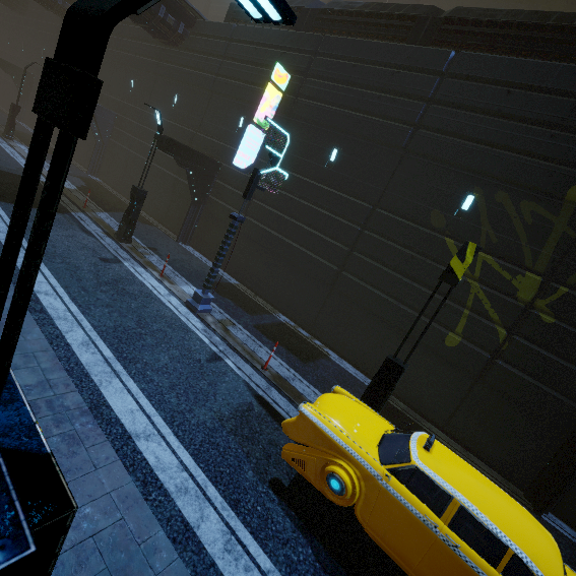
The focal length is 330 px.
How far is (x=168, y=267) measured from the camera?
13.7m

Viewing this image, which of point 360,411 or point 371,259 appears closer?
point 360,411

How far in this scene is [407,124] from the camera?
12387 millimetres

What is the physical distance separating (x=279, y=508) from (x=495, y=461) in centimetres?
863

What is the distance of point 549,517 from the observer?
9.75 m

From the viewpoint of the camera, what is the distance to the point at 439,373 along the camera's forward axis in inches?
463

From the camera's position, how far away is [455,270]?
7285 mm

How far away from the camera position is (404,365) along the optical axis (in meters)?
7.80

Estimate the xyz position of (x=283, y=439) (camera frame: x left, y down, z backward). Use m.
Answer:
(0.11, 3.37, -7.41)

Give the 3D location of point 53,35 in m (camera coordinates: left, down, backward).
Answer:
(22.47, -24.20, -29.24)

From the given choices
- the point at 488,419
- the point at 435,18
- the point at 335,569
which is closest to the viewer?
the point at 335,569

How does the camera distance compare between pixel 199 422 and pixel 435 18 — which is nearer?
pixel 199 422

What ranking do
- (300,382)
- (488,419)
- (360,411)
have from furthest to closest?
(488,419)
(300,382)
(360,411)

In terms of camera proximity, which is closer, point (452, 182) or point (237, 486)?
point (237, 486)

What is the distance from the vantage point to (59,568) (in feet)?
12.1

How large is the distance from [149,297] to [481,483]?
376 inches

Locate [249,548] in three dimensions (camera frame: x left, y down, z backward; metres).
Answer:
(0.58, 3.82, -4.91)

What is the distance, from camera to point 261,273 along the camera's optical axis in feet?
52.1

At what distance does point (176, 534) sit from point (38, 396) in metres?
3.23

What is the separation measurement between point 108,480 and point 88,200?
17.0 metres

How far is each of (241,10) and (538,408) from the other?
74.9ft

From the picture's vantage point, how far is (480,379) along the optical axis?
11218 mm

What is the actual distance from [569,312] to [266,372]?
896 cm
